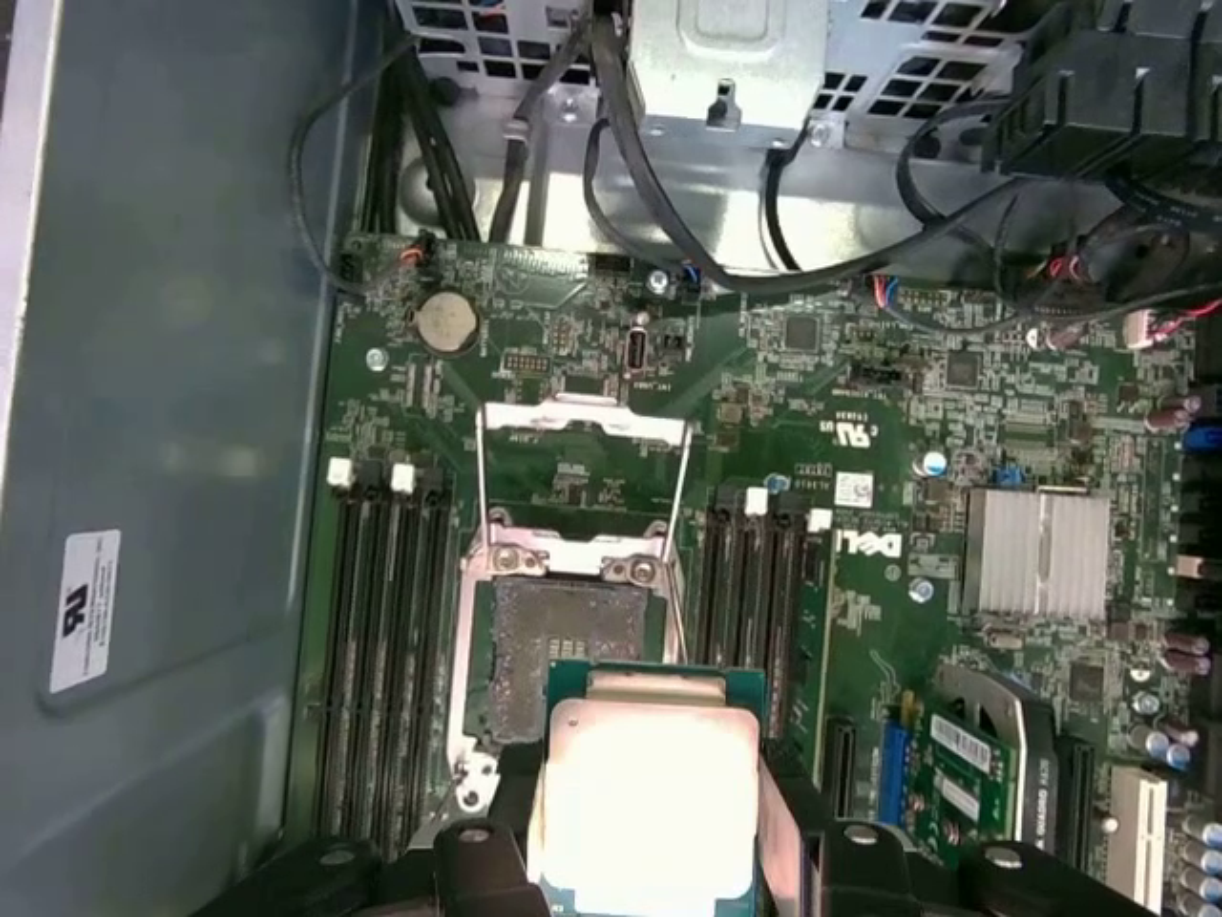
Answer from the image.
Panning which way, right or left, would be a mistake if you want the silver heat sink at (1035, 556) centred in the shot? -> Left.
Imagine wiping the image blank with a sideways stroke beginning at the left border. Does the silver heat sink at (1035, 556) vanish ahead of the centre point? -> No.
